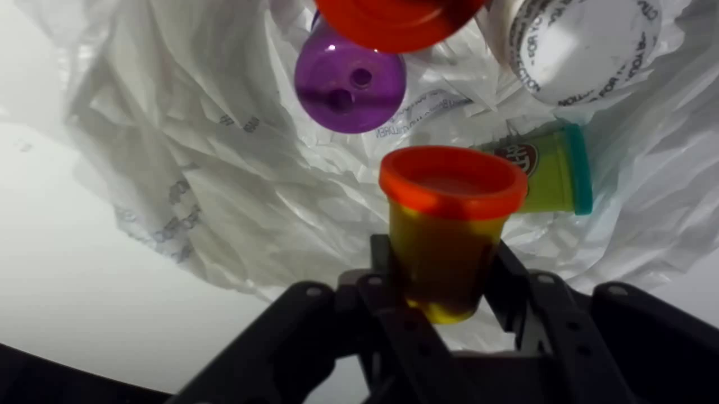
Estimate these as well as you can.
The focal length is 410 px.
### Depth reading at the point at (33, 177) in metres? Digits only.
0.292

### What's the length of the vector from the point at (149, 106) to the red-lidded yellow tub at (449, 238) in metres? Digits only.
0.119

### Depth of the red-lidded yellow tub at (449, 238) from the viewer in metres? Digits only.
0.131

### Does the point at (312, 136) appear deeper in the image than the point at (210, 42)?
Yes

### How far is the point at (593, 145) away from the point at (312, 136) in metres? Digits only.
0.166

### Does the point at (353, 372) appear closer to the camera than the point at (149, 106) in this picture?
No

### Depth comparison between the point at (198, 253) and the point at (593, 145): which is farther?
point at (593, 145)

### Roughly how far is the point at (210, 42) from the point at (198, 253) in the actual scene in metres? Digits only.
0.101

